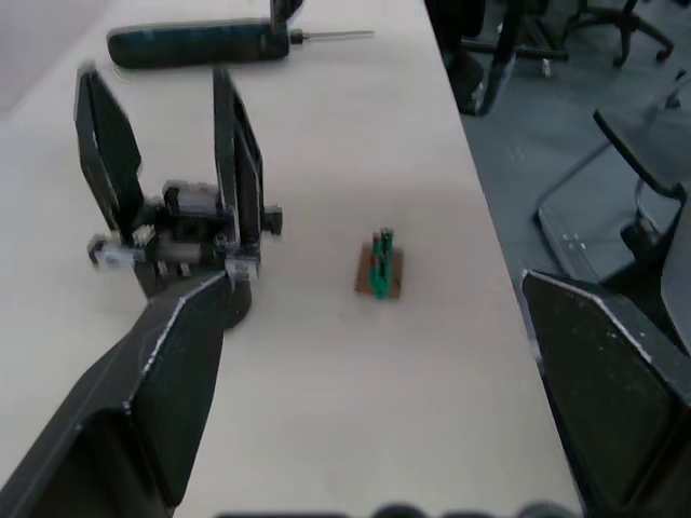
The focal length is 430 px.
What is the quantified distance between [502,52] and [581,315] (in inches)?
42.03

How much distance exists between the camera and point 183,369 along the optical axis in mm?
72

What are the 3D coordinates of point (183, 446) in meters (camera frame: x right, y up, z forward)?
(-0.027, -0.031, 0.071)

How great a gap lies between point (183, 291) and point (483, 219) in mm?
270

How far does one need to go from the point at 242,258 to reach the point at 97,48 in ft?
1.327

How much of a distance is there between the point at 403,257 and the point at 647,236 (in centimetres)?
45.8

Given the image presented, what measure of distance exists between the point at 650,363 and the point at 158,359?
75 millimetres

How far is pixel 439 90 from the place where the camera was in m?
0.436

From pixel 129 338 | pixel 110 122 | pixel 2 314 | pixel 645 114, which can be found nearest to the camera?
pixel 129 338

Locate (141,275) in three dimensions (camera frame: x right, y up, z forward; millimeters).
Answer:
(-98, -8, 203)

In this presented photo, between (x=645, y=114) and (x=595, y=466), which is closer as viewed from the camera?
(x=595, y=466)

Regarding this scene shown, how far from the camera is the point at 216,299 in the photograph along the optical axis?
0.291 feet

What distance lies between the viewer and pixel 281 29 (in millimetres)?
419

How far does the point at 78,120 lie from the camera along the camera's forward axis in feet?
0.532

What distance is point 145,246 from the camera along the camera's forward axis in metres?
0.196

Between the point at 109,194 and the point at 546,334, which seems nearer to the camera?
the point at 546,334

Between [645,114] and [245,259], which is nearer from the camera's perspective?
[245,259]

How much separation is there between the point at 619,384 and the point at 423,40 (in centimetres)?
52.3

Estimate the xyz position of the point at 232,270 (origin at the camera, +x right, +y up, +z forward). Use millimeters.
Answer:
(-52, -5, 198)

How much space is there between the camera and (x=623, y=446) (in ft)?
0.218

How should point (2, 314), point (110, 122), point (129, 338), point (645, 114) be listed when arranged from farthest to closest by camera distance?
point (645, 114)
point (2, 314)
point (110, 122)
point (129, 338)

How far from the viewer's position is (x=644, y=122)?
105.8cm

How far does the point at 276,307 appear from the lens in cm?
25.3
